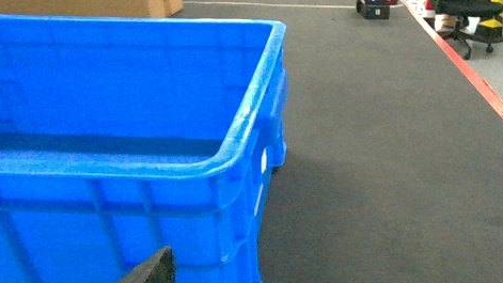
Q1. How far would my fingertips travel in a straight line to get to the box at [124, 217] in meters?
A1. Around 0.189 m to the box at [124, 217].

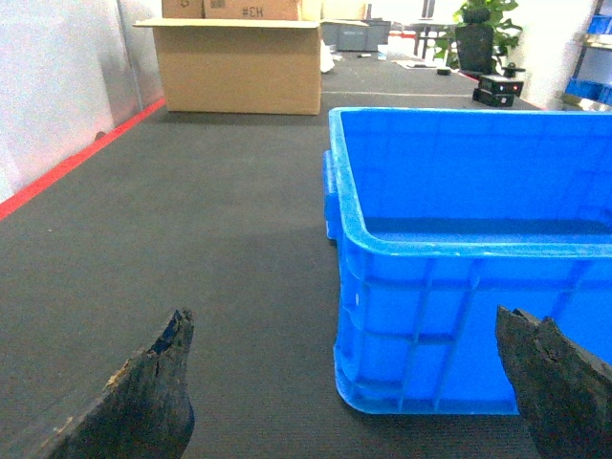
Q2. How far would my fingertips travel in a straight line to get to the box in meters?
A2. Around 0.187 m to the box.

